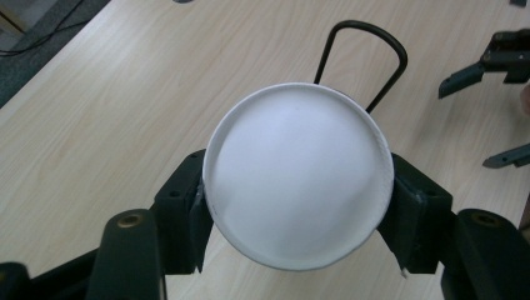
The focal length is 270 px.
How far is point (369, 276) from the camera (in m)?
0.274
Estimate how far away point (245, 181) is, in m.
0.083
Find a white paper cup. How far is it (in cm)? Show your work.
Location: (299, 168)
Endpoints: (222, 232), (371, 120)
Apparent size = √((371 − 222)² + (232 − 120)²) = 186 px
Actual size ≈ 5.6 cm
Depth = focal length × actual size / apparent size = 270 × 5.6 / 186 = 8.1 cm
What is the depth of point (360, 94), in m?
0.341
